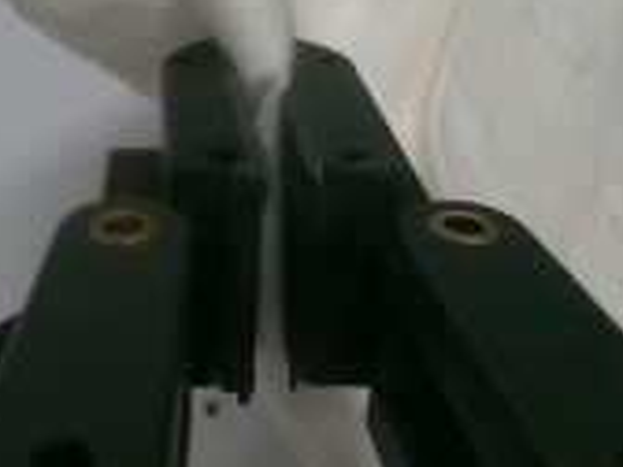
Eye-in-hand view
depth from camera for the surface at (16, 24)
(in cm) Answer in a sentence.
The range from the camera to the surface at (16, 24) is 19.5 centimetres.
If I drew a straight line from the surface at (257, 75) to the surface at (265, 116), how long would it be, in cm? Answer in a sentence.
In the real scene, the surface at (257, 75) and the surface at (265, 116) are separated by 0.6 centimetres, point to point.
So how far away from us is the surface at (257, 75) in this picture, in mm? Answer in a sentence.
The surface at (257, 75) lies at roughly 110 millimetres from the camera.
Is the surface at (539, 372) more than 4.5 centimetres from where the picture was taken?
Yes
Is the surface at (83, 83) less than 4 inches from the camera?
No
